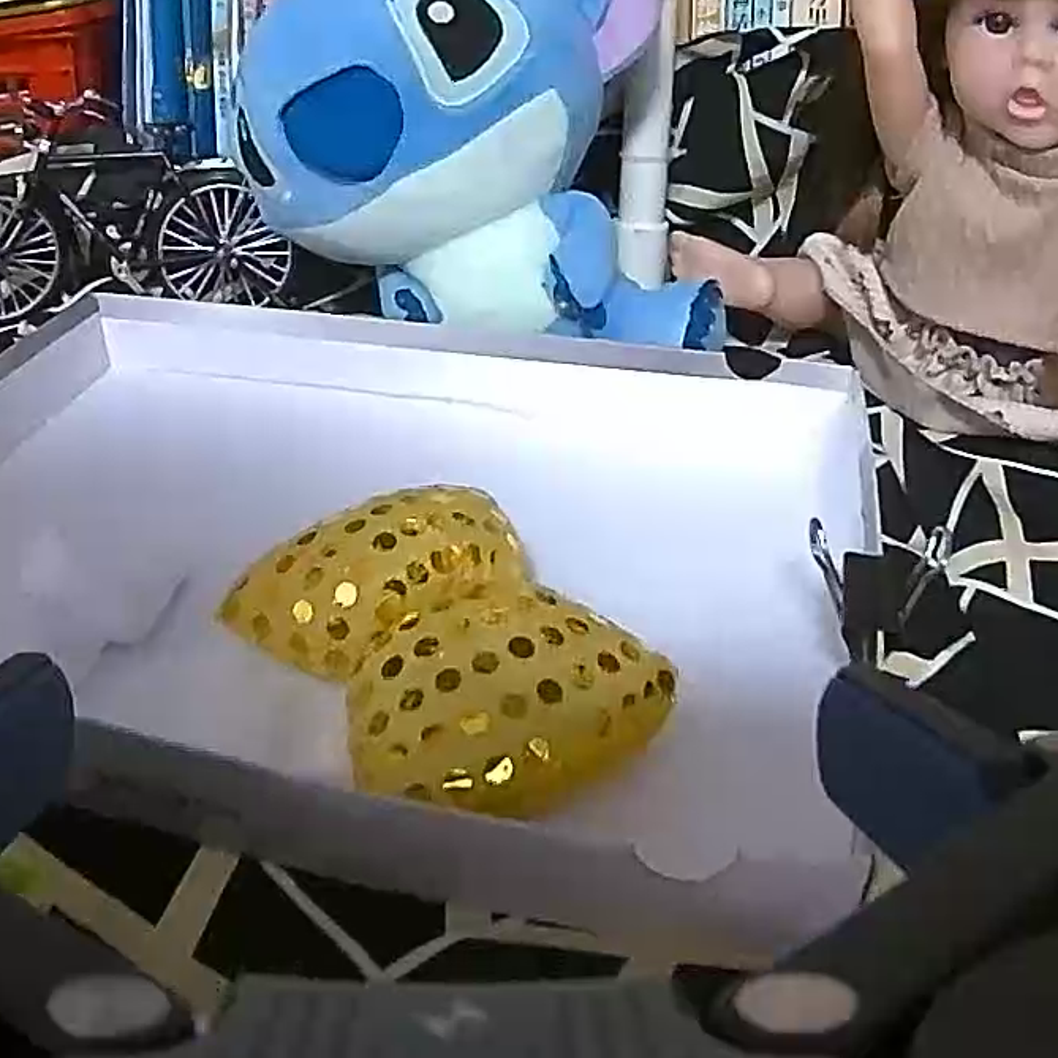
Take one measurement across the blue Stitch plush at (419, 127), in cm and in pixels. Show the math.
Actual span ~ 14.0 cm
Opposite edges: (237, 154), (603, 100)
Span in pixels = sqrt((603 - 237)**2 + (154 - 100)**2) = 370 px
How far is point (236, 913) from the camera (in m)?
0.24
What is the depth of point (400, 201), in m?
0.42
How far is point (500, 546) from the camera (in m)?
0.31
